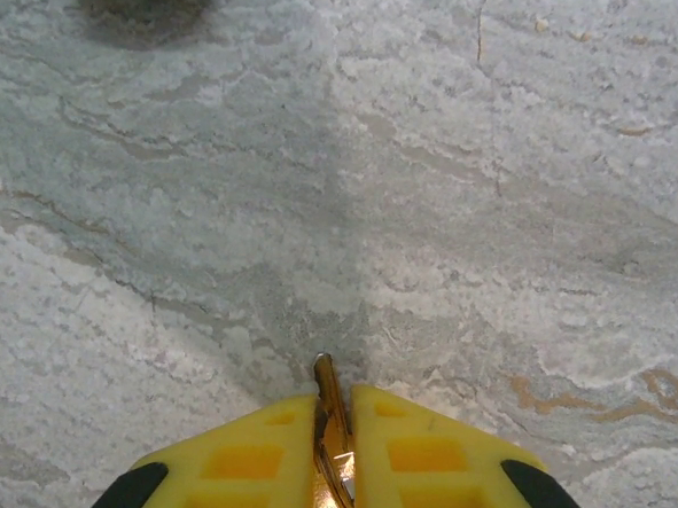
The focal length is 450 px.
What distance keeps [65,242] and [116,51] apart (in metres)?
0.041

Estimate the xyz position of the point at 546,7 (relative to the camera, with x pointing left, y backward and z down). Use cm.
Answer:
(-3.9, -8.4, -4.7)

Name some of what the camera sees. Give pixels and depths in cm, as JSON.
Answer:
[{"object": "key", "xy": [326, 382], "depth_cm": 9.4}]

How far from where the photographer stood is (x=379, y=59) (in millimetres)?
87

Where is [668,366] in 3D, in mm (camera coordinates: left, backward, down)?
(-66, -91, 23)

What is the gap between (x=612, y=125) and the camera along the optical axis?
0.283 feet

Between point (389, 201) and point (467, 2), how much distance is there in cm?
4.1

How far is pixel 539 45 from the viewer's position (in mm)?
85

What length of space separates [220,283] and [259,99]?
0.038 meters

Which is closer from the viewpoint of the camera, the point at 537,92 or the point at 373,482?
the point at 373,482

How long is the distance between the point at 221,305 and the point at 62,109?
5.2 cm

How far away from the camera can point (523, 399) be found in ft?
0.306

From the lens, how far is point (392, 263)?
91mm

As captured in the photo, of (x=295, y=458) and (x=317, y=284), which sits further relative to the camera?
(x=317, y=284)

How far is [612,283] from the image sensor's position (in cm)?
9.0

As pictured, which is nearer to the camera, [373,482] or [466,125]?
[373,482]

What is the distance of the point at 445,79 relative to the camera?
0.284 ft

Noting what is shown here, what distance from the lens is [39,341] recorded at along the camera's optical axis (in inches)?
3.79
